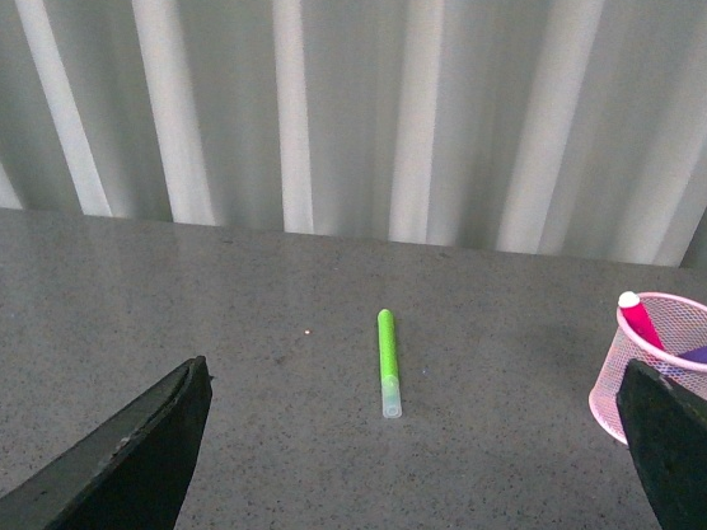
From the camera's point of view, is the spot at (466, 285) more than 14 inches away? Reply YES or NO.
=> YES
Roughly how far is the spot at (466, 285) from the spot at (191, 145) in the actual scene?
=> 15.1 inches
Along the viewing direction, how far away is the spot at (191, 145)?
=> 25.5 inches
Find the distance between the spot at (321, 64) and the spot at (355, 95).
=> 2.4 inches
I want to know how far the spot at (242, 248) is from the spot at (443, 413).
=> 13.8 inches
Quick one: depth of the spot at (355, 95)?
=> 24.4 inches
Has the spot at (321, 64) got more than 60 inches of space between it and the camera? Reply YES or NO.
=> NO
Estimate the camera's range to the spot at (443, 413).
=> 16.7 inches
